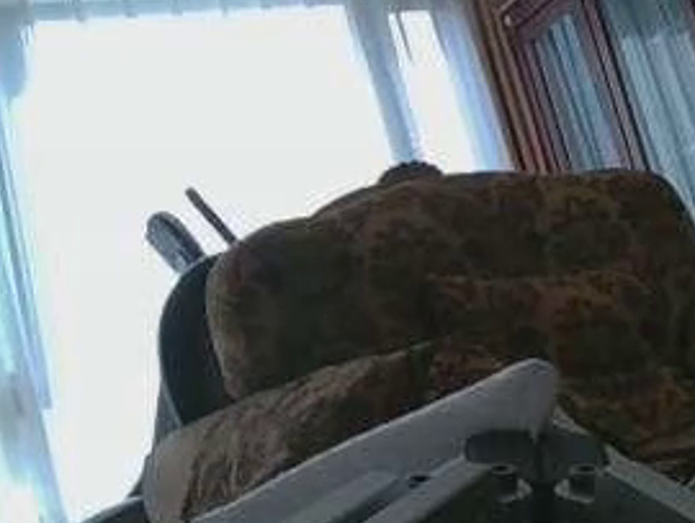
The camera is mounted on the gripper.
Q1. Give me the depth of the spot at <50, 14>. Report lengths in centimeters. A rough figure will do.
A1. 361 cm

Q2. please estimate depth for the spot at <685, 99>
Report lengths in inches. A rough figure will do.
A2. 128 in

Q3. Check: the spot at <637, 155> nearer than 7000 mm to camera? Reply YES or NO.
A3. YES

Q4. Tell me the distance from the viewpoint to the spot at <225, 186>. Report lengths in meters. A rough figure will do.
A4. 3.67 m

